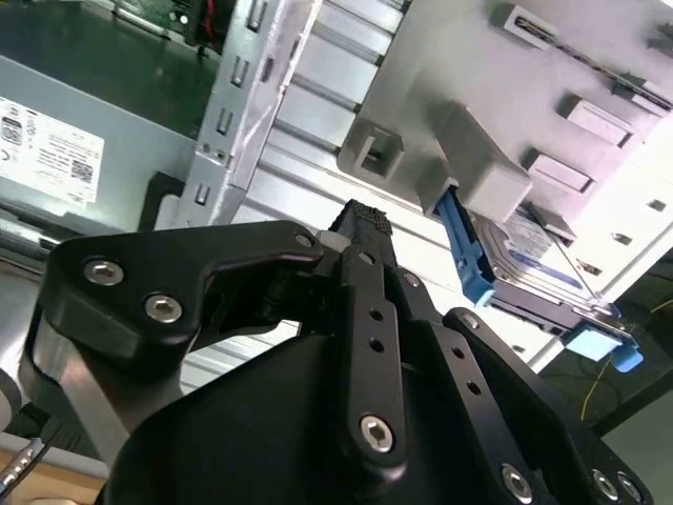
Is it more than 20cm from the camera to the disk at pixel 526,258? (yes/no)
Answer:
Yes
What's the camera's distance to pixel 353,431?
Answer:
6.4cm
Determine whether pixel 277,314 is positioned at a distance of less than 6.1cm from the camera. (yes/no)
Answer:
No
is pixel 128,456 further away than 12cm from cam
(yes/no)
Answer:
No
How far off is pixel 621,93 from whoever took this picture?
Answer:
30.5cm
